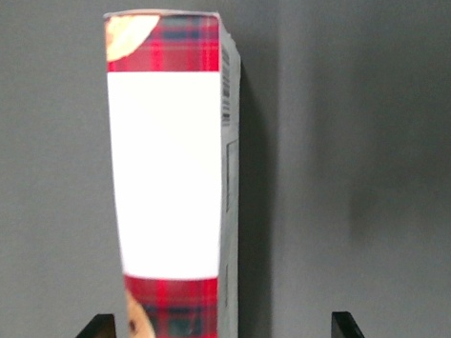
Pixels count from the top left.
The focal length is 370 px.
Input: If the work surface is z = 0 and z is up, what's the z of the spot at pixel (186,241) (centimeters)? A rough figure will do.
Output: About 8cm
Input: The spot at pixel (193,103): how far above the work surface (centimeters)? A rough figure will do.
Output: About 8cm
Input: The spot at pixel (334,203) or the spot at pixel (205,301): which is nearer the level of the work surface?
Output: The spot at pixel (334,203)
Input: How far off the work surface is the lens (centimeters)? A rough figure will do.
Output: About 20cm
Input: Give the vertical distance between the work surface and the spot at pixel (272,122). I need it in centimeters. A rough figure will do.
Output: About 0cm
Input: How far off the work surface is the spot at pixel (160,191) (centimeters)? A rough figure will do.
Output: About 8cm
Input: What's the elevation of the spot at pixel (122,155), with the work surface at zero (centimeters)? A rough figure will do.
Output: About 8cm
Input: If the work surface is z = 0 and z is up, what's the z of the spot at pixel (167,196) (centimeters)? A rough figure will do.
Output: About 8cm
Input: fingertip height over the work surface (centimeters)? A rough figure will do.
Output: About 6cm
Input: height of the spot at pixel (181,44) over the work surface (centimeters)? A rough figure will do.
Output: About 8cm
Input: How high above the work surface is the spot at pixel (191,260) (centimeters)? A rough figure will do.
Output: About 8cm
